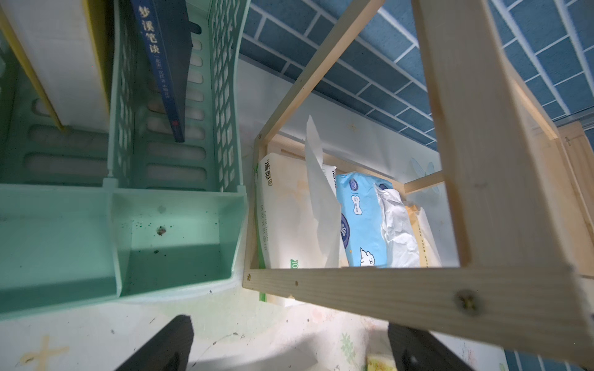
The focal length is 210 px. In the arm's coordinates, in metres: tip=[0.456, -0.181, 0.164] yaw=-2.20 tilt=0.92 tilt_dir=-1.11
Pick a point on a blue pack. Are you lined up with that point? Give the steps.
Blue pack: pixel (363, 241)
Going straight down, the gripper lands at: (215, 291)
Error right in the picture ≈ 0.139 m
Error up in the picture ≈ 0.048 m
Picture right, in the arm's axes = (cos(yaw), sin(yaw)) = (cos(-2.20), sin(-2.20)) = (-0.589, -0.808)
Picture up, in the arm's axes = (-sin(yaw), cos(yaw)) = (0.808, -0.589)
Move = error right × picture right + error up × picture up = 0.139 × (-0.589, -0.808) + 0.048 × (0.808, -0.589) = (-0.043, -0.141) m
Target = tip + move = (0.456, -0.181) + (-0.043, -0.141) = (0.413, -0.322) m
Distance to move = √((-0.043)² + (-0.141)²) = 0.147 m
Lined up (within 0.02 m)? 0.147 ≥ 0.02, so no
